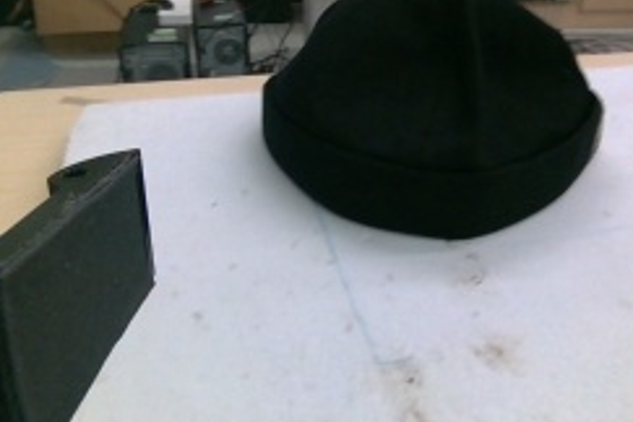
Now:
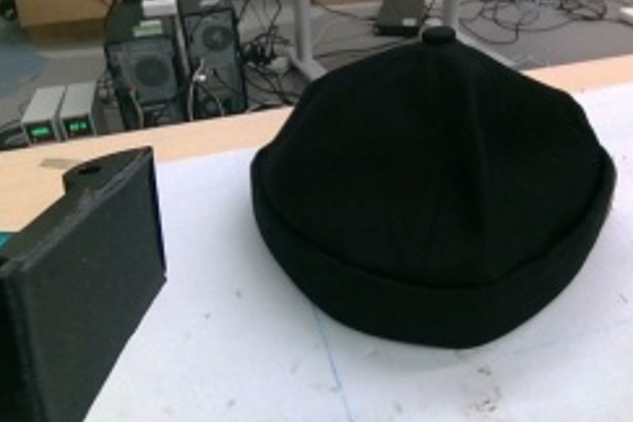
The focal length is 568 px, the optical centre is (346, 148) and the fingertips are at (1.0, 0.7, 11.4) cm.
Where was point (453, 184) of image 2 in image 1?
[451, 85]
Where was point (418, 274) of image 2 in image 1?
[415, 160]
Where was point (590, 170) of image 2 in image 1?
[578, 104]
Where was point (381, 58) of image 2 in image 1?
out of view
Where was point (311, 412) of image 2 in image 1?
[308, 276]
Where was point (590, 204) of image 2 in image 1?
[578, 128]
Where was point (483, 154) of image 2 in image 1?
[479, 61]
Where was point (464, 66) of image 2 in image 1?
out of view
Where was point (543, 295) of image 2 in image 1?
[531, 201]
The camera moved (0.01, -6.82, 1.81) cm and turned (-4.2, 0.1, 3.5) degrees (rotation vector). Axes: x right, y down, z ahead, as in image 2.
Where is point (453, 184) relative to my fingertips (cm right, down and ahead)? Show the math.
Same point in image 1: (451, 85)
Lens distortion: small
Without the rotation = (451, 85) rotated by (4.2, -0.1, -3.5) degrees = (446, 36)
Disparity in y = 36 - 184 = -148 px
Pixels from centre = 36 - 148 = -112 px
Depth = (focal length * move down - pixels from centre * move ahead) / disparity = (568 * (-6.82) - (-112) * 1.81) / (-148) = (-3873.76 - (-202.72)) / (-148) = -3671.04 / (-148) = 24.8 cm
Right of the camera = (x - centre x) * depth / focal length = (453 - 346) * 24.8 / 568 = 4.7 cm
Down from the camera = (y - centre y) * depth / focal length = (184 - 148) * 24.8 / 568 = 1.6 cm
From the fingertips = (right, down, depth) - fingertips = (4.7, 1.6, 24.8) - (1.0, 0.7, 11.4) = (3.7, 0.9, 13.4) cm
Between the fingers? no
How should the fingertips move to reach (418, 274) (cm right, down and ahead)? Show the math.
Same point in image 1: (415, 160)
Lens distortion: small
Without the rotation = (415, 160) rotated by (4.2, -0.1, -3.5) degrees = (413, 114)
Disparity in y = 114 - 274 = -160 px
Pixels from centre = 114 - 148 = -34 px
Depth = (focal length * move down - pixels from centre * move ahead) / disparity = (568 * (-6.82) - (-34) * 1.81) / (-160) = (-3873.76 - (-61.54)) / (-160) = -3812.22 / (-160) = 23.8 cm
Right of the camera = (x - centre x) * depth / focal length = (418 - 346) * 23.8 / 568 = 3.0 cm
Down from the camera = (y - centre y) * depth / focal length = (274 - 148) * 23.8 / 568 = 5.3 cm
From the fingertips = (right, down, depth) - fingertips = (3.0, 5.3, 23.8) - (1.0, 0.7, 11.4) = (2.0, 4.6, 12.4) cm
Between the fingers? no
